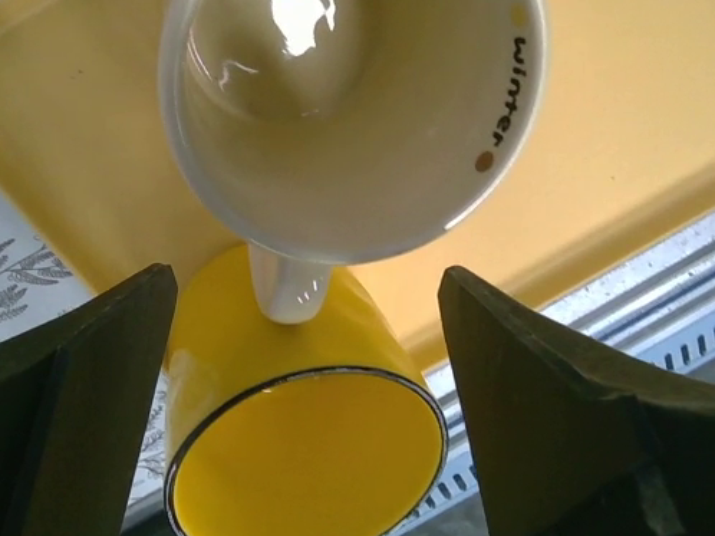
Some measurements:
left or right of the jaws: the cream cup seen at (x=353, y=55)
right
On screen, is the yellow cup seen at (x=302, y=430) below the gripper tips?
yes
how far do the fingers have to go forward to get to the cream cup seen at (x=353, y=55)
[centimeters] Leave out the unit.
9.0
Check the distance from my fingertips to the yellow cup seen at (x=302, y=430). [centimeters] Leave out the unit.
9.9
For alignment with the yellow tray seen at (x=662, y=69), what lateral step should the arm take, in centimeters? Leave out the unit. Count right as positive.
+15.1
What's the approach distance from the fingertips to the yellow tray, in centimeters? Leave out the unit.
11.5
